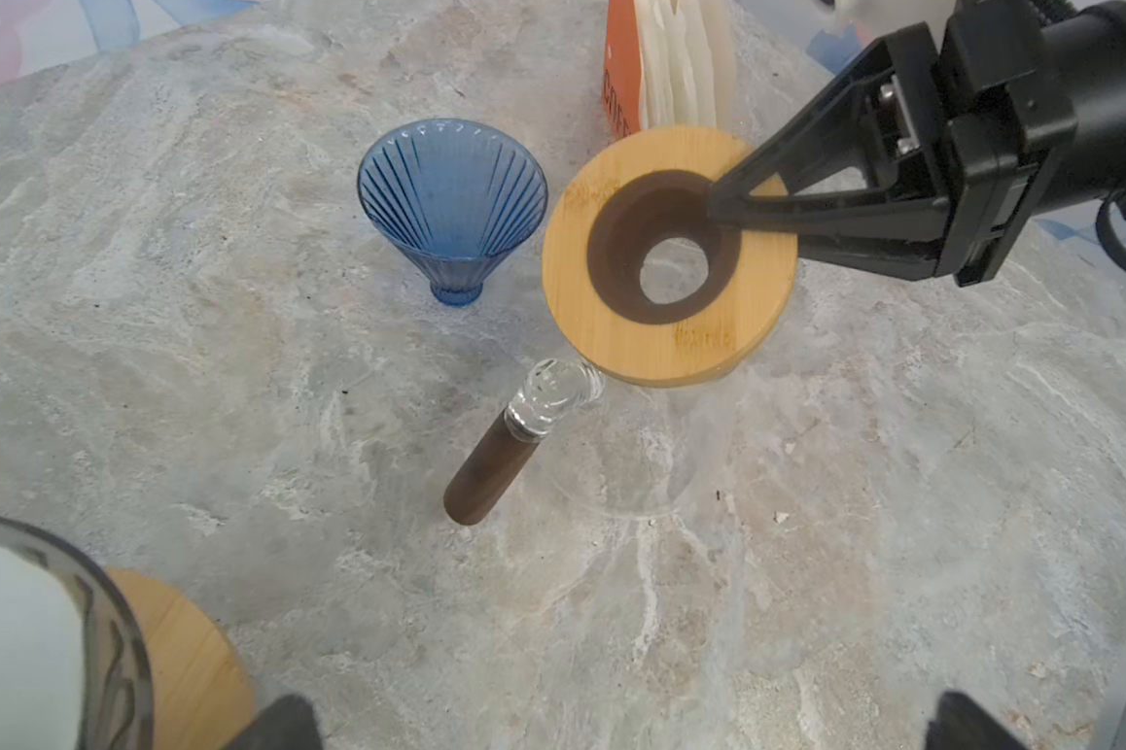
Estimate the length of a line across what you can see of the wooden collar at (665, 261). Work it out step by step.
Actual span: about 9.9 cm
Edge pixels: (606, 148), (724, 372)
Span in the image = sqrt((724 - 606)^2 + (372 - 148)^2) = 253 px
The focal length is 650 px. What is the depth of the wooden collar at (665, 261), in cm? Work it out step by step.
Depth = focal length * actual span / span in the image = 650 * 9.9 / 253 = 25.4 cm
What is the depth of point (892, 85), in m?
0.224
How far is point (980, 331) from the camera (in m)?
0.473
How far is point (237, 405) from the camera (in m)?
0.340
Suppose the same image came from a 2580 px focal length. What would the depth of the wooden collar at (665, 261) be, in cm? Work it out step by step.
Depth = focal length * actual span / span in the image = 2580 * 9.9 / 253 = 101.0 cm
